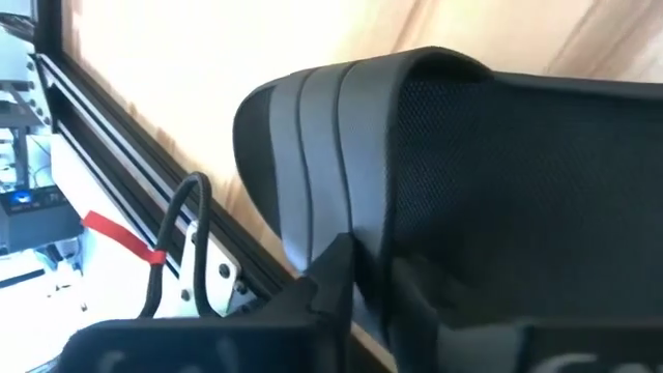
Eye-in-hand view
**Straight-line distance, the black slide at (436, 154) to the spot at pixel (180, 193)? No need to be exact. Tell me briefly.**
That's roughly 7 inches.

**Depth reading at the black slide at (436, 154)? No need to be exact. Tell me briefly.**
It's roughly 5 inches from the lens.

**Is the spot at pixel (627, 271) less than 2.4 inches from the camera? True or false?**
False.

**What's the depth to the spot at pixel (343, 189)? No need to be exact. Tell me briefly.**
Roughly 4 inches.

